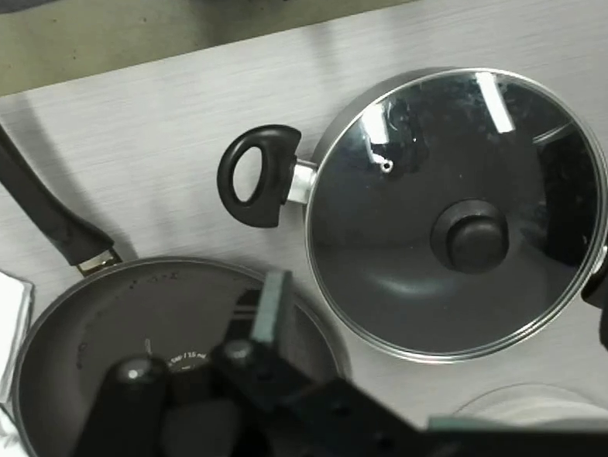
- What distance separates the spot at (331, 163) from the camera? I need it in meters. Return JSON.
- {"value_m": 0.437}
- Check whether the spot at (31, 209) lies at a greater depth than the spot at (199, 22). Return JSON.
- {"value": false}
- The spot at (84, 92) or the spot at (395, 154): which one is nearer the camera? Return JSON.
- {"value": "spot at (395, 154)"}
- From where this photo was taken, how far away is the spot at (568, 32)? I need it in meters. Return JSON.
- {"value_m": 0.495}
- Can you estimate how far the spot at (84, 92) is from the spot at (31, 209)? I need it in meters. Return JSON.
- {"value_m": 0.114}
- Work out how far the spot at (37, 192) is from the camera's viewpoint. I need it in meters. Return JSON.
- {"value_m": 0.457}
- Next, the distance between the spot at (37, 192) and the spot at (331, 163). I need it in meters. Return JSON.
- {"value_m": 0.230}
